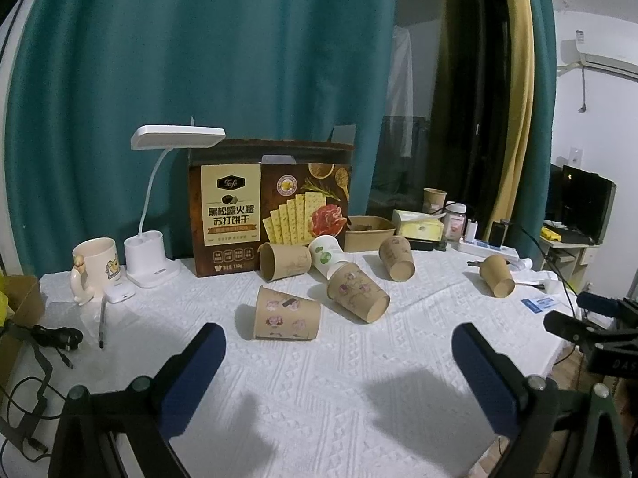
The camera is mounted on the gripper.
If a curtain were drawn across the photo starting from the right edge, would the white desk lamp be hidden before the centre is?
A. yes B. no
B. no
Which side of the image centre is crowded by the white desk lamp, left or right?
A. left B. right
A. left
